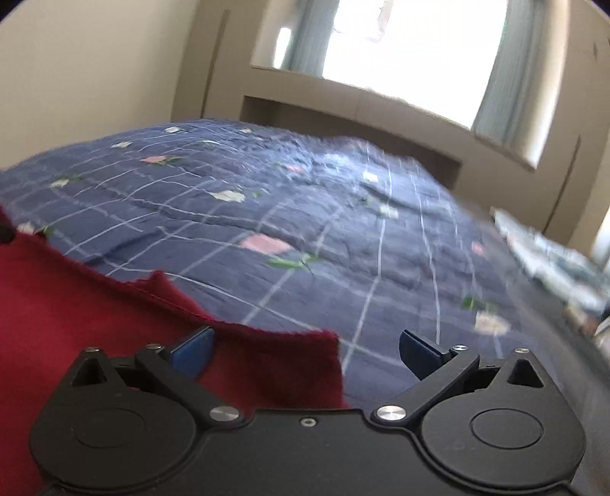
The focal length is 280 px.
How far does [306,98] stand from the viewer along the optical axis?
142.8cm

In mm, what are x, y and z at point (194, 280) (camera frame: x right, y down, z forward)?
(-84, 13, 197)

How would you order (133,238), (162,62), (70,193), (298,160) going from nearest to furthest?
(133,238) → (70,193) → (298,160) → (162,62)

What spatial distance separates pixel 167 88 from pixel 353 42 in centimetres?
136.8

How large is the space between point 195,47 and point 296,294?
6.439 ft

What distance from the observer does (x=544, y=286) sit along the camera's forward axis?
0.480 metres

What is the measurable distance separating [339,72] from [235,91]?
805 mm

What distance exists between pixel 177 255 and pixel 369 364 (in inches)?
6.91

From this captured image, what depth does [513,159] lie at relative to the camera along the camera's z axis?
126.4cm

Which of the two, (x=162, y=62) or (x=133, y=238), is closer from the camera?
(x=133, y=238)

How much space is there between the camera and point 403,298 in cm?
25.0

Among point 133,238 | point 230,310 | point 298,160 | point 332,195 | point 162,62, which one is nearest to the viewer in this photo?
point 230,310

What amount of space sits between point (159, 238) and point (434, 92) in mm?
2093

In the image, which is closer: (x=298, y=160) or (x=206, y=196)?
(x=206, y=196)

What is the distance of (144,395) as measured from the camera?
0.056 metres

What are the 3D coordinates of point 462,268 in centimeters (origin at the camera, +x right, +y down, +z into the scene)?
(20.1, 0.7, 33.7)

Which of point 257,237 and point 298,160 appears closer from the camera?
point 257,237

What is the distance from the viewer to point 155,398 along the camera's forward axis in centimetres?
5.6

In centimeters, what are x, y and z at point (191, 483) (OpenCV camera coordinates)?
(-2.0, 3.8, 3.4)

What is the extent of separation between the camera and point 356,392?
0.152 meters

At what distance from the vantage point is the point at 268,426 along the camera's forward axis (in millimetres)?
52

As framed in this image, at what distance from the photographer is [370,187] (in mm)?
547

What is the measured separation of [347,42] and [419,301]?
2.187m
